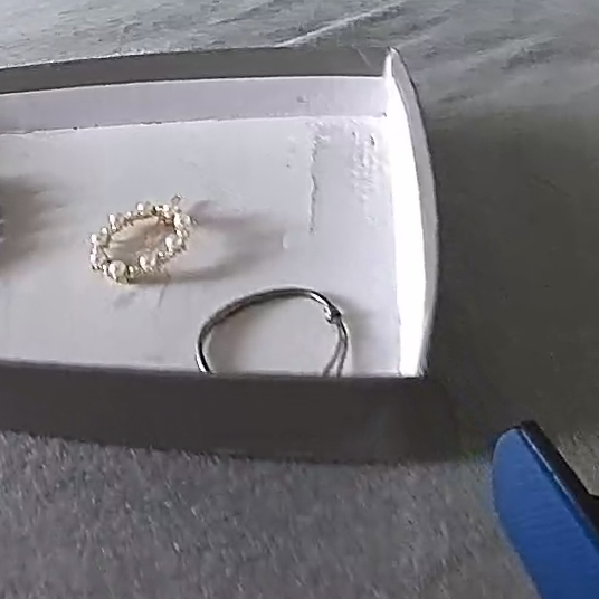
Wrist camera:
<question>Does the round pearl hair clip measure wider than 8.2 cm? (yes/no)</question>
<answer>no</answer>
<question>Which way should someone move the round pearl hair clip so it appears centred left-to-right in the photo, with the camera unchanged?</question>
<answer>right</answer>
